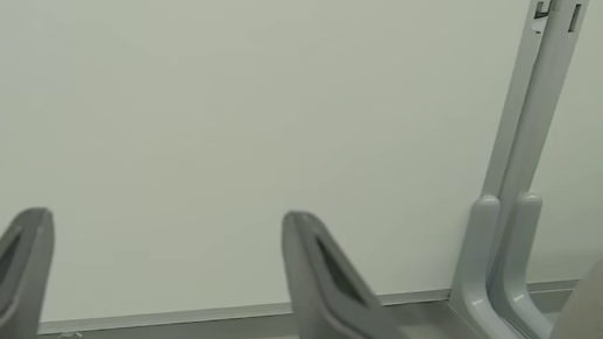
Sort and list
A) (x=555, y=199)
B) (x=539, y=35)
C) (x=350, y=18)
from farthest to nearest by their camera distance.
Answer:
(x=555, y=199) → (x=539, y=35) → (x=350, y=18)

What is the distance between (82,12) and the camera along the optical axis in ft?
1.849

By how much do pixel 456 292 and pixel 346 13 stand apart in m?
0.441

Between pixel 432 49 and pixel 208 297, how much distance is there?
0.415m

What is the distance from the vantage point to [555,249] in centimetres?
93.6

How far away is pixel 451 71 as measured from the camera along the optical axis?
2.476 feet

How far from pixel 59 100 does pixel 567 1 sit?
607 mm

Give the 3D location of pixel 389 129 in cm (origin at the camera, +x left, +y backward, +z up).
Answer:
(-10.5, -75.7, 4.8)

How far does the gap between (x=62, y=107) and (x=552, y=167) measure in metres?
0.651

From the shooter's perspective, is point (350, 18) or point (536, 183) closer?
point (350, 18)

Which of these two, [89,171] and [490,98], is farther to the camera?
[490,98]

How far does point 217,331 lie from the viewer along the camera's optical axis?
2.729 feet

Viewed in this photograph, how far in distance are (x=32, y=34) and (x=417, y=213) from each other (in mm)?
545

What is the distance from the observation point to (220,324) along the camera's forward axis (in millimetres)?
839

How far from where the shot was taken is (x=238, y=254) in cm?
75.6

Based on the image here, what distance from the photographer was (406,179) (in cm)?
79.8

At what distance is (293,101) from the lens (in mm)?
695

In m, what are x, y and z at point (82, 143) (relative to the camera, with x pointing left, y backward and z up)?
(0.244, -0.617, 0.031)

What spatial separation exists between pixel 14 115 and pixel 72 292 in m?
0.250

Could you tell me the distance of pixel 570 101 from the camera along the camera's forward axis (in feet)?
2.736

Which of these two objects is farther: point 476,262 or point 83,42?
point 476,262

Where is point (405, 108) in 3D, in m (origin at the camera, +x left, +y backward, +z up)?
(-0.123, -0.754, 0.073)

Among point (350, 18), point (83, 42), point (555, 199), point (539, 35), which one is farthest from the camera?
point (555, 199)
